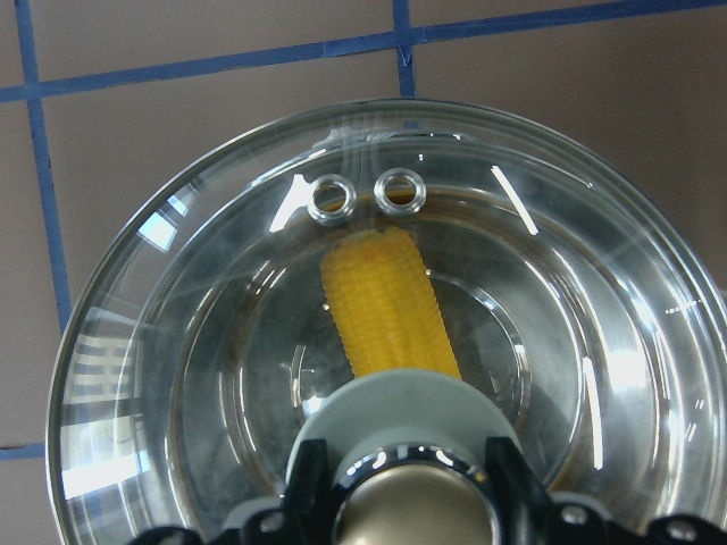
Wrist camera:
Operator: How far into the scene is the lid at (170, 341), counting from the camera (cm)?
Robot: About 21.6 cm from the camera.
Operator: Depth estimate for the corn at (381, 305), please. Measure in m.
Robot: Its depth is about 0.239 m.
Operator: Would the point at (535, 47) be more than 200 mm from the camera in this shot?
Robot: Yes.
